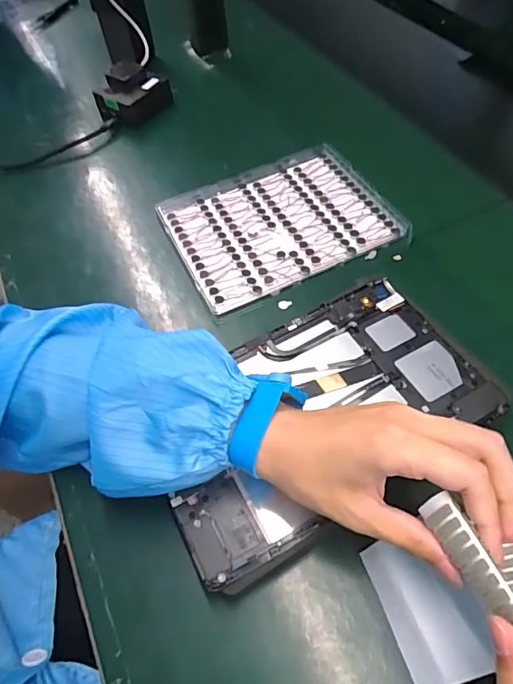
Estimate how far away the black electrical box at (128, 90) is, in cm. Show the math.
Edges: (92, 94), (172, 94)
Actual size ≈ 10.4 cm
Size in the image = 172 - 92 = 80 px
Focal length ≈ 480 px
Distance from the camera = focal length · actual size / size in the image = 480 · 10.4 / 80 = 62.4 cm
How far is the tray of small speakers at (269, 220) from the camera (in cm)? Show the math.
Edges: (182, 263), (371, 187)
Actual size ≈ 21.2 cm
Size in the image = √((371 - 182)² + (263 - 187)²) = 204 px
Distance from the camera = focal length · actual size / size in the image = 480 · 21.2 / 204 = 49.9 cm
